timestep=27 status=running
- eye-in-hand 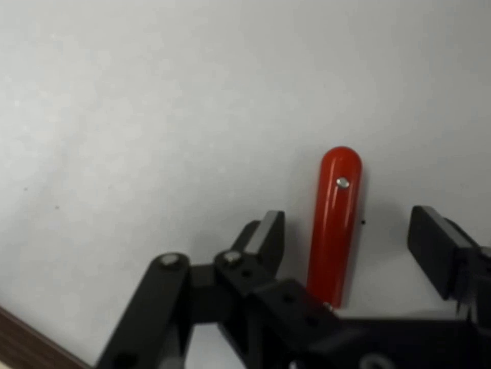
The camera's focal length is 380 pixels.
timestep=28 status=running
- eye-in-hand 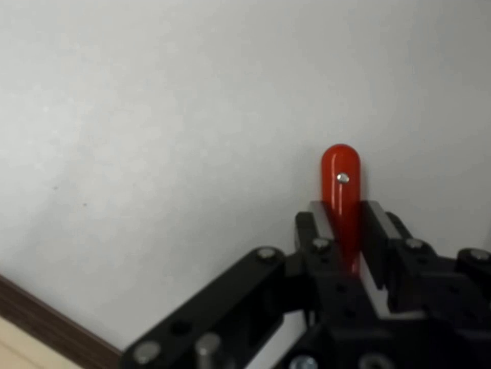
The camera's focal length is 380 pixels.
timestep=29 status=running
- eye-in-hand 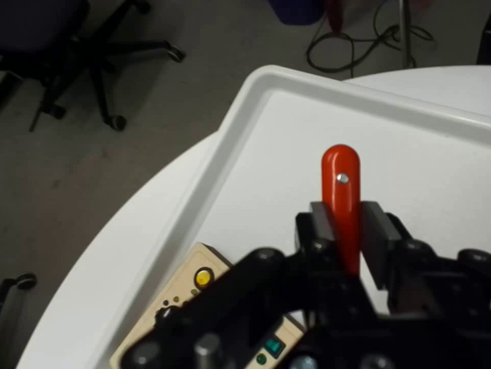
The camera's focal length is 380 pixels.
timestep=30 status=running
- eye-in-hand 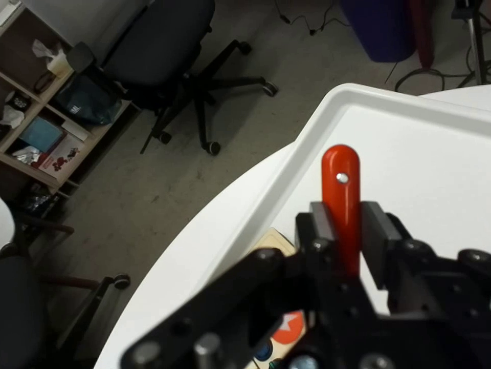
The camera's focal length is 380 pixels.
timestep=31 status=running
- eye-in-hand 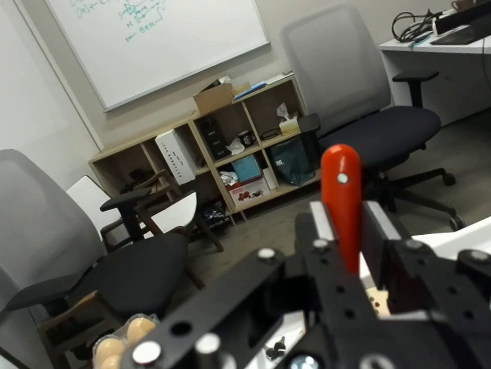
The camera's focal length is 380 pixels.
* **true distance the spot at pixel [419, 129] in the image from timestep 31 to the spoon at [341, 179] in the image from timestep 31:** 1.879 m
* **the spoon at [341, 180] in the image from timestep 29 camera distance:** 0.159 m
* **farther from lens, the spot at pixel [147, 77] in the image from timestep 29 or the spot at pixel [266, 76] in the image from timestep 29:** the spot at pixel [147, 77] in the image from timestep 29
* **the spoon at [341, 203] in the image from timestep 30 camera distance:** 0.159 m
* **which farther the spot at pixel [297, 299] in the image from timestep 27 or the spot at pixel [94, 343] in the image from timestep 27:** the spot at pixel [94, 343] in the image from timestep 27
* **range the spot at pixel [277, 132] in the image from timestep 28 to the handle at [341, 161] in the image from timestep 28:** 0.036 m
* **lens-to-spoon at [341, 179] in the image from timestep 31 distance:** 0.153 m
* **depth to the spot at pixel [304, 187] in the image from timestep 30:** 0.497 m
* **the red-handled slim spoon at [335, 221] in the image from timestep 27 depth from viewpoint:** 0.152 m
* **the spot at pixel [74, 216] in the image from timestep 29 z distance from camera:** 1.771 m
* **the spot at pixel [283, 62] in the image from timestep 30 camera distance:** 2.133 m
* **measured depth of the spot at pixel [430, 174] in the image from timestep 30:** 0.404 m
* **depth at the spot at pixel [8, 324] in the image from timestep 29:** 1.687 m
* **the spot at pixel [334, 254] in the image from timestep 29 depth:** 0.121 m
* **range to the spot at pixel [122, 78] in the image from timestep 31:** 2.896 m
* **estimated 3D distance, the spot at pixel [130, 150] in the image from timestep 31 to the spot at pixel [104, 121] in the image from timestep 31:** 0.310 m
